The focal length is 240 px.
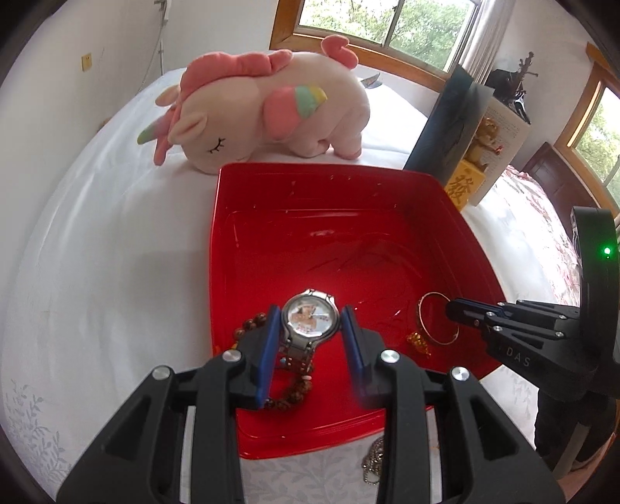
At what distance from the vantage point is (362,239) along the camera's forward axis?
26.9cm

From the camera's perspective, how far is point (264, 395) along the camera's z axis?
0.068 metres

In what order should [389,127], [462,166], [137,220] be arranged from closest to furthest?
[137,220], [462,166], [389,127]

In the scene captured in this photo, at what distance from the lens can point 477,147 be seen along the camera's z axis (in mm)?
277

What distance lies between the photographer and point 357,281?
23.7 cm

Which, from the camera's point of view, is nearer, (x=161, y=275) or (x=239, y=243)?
(x=161, y=275)

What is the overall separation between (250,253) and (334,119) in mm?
206

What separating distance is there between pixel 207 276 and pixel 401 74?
79.76 inches

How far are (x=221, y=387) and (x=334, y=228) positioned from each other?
8.94 inches

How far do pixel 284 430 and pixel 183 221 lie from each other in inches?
9.05

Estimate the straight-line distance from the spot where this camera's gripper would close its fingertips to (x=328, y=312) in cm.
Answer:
1.8

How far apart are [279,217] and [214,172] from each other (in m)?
0.114

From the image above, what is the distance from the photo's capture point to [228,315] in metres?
0.189

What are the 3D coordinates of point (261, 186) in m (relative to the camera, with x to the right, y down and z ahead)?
(-0.050, -0.071, 0.233)

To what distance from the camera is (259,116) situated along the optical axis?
225 millimetres

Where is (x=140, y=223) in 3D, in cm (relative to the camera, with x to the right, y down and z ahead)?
(-19.8, -3.7, 22.4)

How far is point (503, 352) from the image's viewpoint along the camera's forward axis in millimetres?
97

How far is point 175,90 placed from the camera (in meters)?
0.204

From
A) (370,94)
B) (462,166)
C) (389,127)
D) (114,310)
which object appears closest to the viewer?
(114,310)

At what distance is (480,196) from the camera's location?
37.1cm

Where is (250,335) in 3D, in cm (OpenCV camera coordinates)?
(-2.6, 3.4, 9.6)

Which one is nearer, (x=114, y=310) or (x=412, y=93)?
(x=114, y=310)

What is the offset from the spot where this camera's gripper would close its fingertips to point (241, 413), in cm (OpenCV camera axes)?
(-5.3, 8.6, 1.7)

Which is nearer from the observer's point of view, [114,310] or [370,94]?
[114,310]

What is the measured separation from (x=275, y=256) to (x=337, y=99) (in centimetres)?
21.3

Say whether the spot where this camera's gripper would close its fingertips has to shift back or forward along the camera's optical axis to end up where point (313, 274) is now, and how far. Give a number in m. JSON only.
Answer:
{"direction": "forward", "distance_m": 0.102}

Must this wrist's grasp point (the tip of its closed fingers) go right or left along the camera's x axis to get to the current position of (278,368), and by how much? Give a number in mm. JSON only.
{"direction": "left", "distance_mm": 26}
